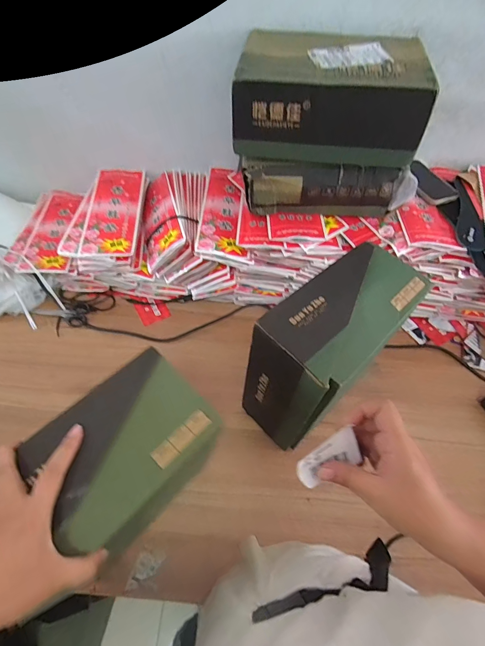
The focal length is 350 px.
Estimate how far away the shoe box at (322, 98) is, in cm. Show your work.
Opposite edges: (231, 93), (435, 103)
True span: about 37.2 cm
Apparent span = sqrt((435 - 231)^2 + (103 - 93)^2) = 204 px
Depth = focal length * true span / apparent span = 350 * 37.2 / 204 = 63.8 cm
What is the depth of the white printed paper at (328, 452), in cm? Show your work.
Opposite edges: (296, 474), (358, 444)
True span: about 6.4 cm
Apparent span = sqrt((358 - 296)^2 + (474 - 444)^2) = 69 px
Depth = focal length * true span / apparent span = 350 * 6.4 / 69 = 32.5 cm
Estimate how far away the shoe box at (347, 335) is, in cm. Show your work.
Opposite edges: (397, 257), (250, 416)
True span: about 38.7 cm
Apparent span = sqrt((397 - 250)^2 + (416 - 257)^2) = 217 px
Depth = focal length * true span / apparent span = 350 * 38.7 / 217 = 62.4 cm
